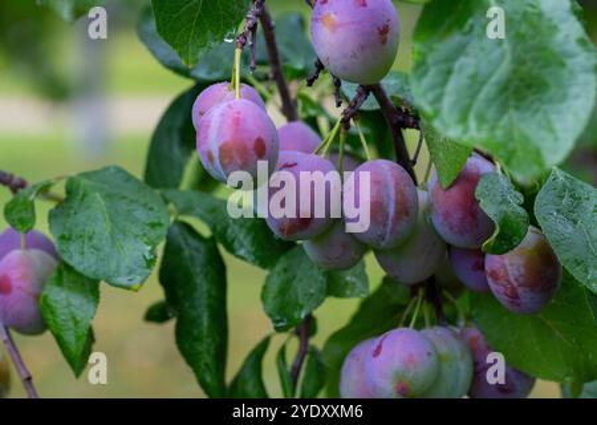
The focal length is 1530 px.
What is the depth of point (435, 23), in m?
0.576
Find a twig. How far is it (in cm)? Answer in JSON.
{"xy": [277, 67], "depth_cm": 83.9}
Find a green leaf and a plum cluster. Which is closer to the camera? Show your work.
Green leaf: at (198, 303), depth ~ 82.1 cm
Plum cluster: at (426, 367), depth ~ 72.1 cm
Compare the depths: 72.1 < 82.1
Answer: plum cluster
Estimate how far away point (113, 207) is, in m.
0.781
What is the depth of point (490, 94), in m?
0.563
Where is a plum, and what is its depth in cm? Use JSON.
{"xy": [415, 251], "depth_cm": 71.8}
